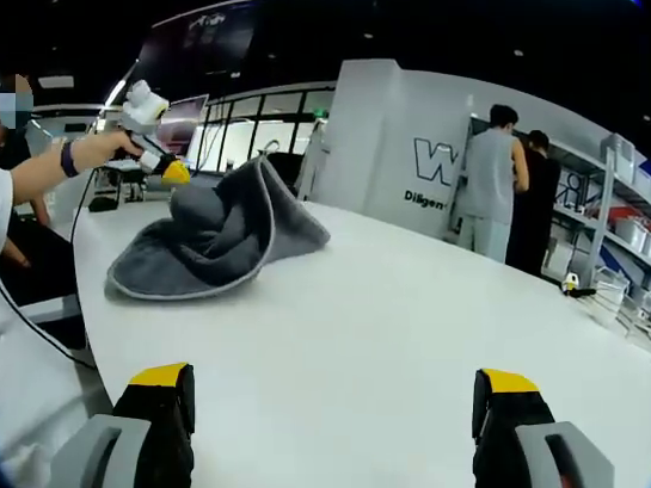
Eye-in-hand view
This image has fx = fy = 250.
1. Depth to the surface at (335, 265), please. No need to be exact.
0.46 m.
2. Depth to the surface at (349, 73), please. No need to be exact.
2.64 m.
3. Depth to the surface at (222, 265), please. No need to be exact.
0.28 m.
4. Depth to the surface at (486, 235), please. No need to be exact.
1.45 m.
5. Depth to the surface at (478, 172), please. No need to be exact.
1.47 m.
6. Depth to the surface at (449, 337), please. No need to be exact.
0.28 m.
